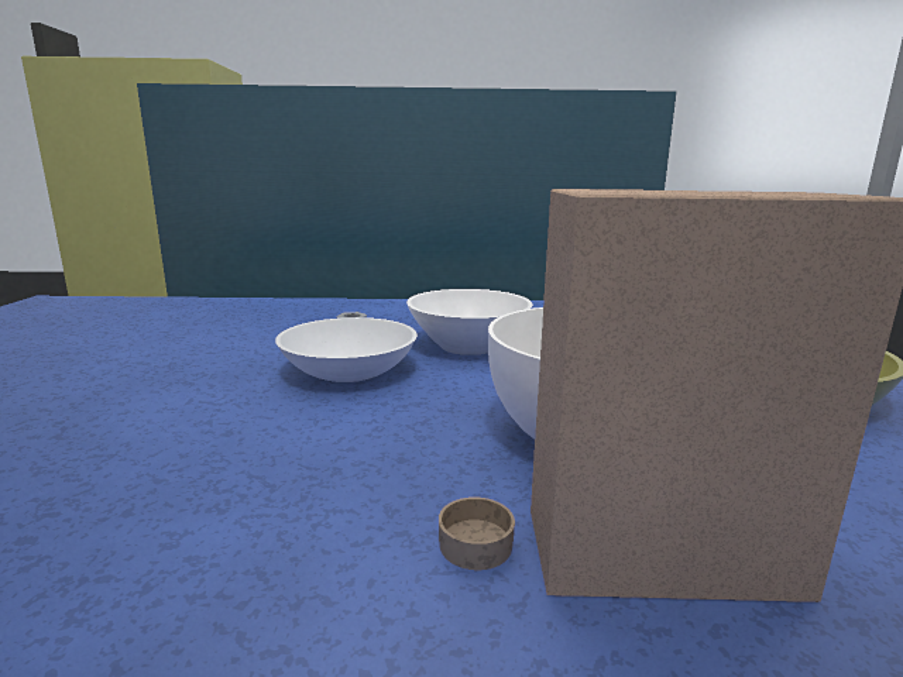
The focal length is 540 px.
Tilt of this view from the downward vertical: 73°
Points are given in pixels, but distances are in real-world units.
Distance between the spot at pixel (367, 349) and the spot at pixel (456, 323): 80 millimeters
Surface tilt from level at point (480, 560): 87°
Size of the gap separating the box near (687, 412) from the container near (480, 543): 10 millimeters
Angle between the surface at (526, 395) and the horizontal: 80°
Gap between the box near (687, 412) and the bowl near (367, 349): 164 millimeters
